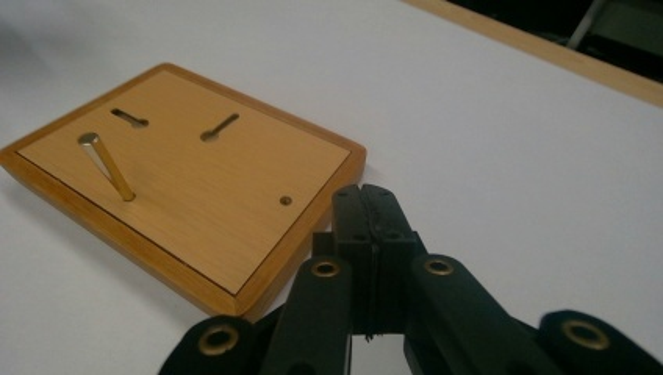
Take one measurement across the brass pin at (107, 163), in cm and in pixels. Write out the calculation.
Real span ≈ 3.7 cm
Edge pixels: (85, 134), (134, 197)
Span in the image = √((134 - 85)² + (197 - 134)²) = 80 px
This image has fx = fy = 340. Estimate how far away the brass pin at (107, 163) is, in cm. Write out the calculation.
Distance from the camera = focal length · real span / span in the image = 340 · 3.7 / 80 = 15.7 cm
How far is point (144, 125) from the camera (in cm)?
20.6
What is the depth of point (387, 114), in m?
0.259
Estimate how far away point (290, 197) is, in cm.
17.7
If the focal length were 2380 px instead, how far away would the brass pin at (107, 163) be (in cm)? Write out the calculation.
Distance from the camera = focal length · real span / span in the image = 2380 · 3.7 / 80 = 110.1 cm
